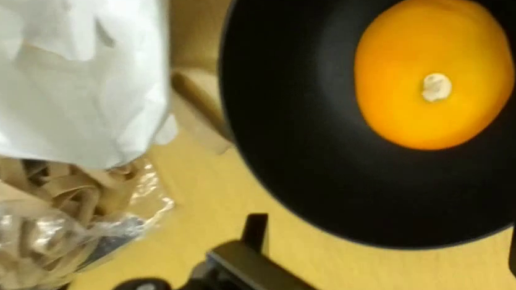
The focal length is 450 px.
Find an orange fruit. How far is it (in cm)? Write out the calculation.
Position in the image: (434, 70)
Edges: (355, 90), (510, 52)
Size in pixels = sqrt((510 - 355)**2 + (90 - 52)**2) = 160 px
Real size ~ 7.3 cm
Depth = focal length * real size / size in pixels = 450 * 7.3 / 160 = 20.5 cm
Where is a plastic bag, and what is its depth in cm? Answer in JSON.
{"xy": [16, 220], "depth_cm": 26.6}
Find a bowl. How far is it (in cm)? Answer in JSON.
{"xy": [390, 195], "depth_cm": 27.1}
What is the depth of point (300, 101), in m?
0.263
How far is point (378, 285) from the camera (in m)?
0.350
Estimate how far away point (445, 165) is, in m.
0.271
